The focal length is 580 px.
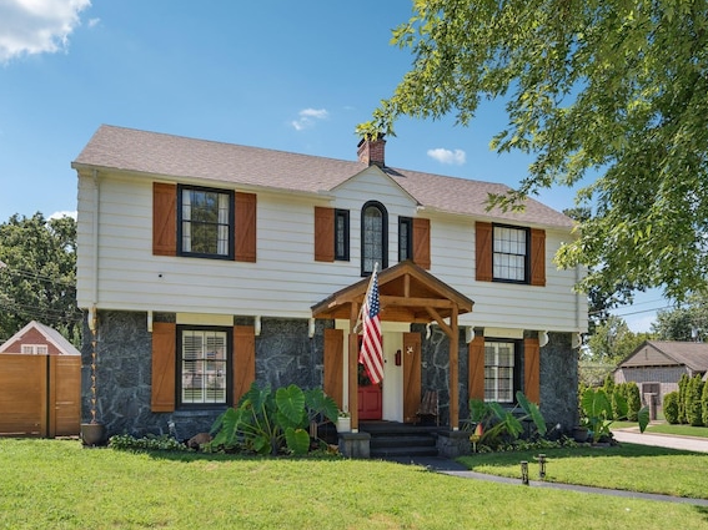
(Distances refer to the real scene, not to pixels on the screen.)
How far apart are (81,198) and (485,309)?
9.11 m

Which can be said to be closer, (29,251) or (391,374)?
(391,374)

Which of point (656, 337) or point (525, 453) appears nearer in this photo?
point (525, 453)

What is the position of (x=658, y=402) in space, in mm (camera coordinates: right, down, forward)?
(14770, 6666, 27995)

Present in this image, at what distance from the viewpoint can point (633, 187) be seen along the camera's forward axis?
23.3 ft

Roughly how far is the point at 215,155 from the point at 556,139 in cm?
841

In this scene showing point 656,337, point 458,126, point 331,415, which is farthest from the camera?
point 656,337

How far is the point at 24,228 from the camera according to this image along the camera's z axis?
116 feet

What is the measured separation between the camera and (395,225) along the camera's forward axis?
13.2 meters

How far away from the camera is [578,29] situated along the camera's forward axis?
6.34 meters

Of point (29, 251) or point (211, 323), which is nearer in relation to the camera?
point (211, 323)

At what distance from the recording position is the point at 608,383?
26365 millimetres

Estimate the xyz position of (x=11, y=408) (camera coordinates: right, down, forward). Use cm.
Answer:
(-694, 291, 1155)

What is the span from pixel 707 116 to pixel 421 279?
6.08 meters

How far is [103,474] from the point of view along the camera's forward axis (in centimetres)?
781

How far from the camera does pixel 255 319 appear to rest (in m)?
11.9

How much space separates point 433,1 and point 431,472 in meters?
6.79

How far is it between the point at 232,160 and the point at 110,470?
7.39 m

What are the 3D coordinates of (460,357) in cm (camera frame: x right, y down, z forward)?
(249, 217, 1352)

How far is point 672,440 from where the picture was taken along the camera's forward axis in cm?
1722

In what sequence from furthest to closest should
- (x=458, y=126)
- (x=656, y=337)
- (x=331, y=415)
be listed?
1. (x=656, y=337)
2. (x=331, y=415)
3. (x=458, y=126)

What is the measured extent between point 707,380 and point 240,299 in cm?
2001

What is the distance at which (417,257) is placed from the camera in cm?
1329
